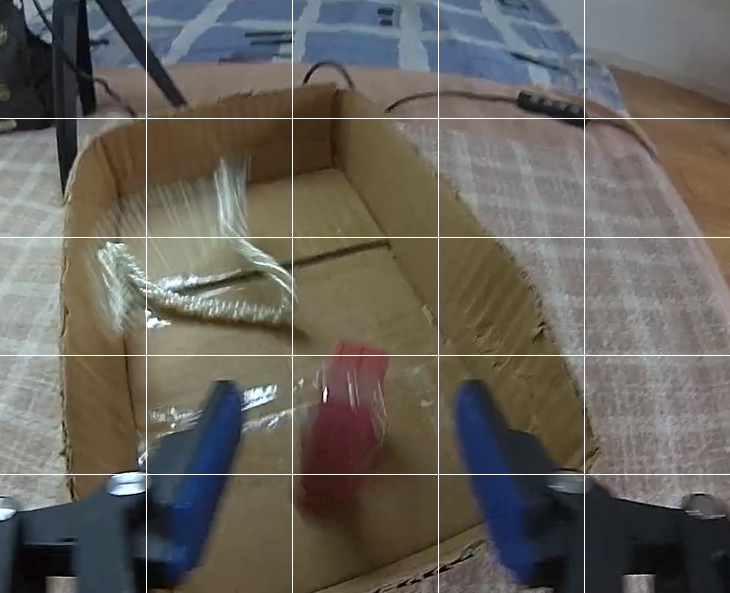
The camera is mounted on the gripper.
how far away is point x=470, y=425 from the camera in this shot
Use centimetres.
10.6 cm

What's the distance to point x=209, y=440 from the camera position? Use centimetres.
9.1 cm

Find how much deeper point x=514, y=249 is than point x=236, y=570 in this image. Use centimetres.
12.6 cm

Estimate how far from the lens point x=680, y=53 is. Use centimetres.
125.7 cm

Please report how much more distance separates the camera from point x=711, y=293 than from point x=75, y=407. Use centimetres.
11.3 cm

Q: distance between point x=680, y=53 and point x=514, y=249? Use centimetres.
164.1 cm

